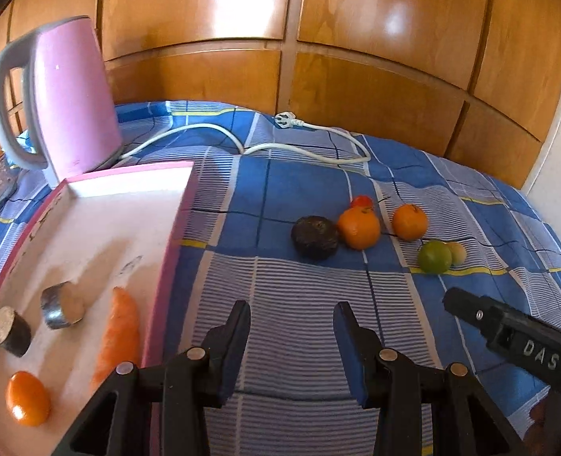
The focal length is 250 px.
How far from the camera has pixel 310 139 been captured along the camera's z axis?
1.162 feet

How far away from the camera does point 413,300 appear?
0.17 metres

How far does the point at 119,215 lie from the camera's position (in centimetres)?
20.8

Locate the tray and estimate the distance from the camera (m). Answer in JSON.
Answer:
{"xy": [93, 220], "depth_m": 0.201}

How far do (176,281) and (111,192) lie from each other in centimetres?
15.7

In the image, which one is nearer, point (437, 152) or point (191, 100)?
point (191, 100)

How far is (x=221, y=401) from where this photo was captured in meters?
0.06

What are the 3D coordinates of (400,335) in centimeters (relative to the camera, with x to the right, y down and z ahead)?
(8.6, 7.7, 14.8)

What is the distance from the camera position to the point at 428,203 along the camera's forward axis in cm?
28.1

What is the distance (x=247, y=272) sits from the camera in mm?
180

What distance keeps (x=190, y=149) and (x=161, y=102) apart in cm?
18.9

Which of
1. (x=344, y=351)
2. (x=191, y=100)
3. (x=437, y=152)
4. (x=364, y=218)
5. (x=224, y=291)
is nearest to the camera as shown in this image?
(x=344, y=351)

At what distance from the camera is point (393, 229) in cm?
23.2

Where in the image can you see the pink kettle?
[74,97]

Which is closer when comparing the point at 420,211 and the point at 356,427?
the point at 356,427

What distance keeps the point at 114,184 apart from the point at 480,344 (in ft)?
1.30

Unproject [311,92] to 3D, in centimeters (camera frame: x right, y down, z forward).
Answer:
(5.3, -24.6, 39.4)

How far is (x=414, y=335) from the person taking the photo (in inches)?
5.84

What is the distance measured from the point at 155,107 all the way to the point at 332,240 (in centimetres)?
40.2
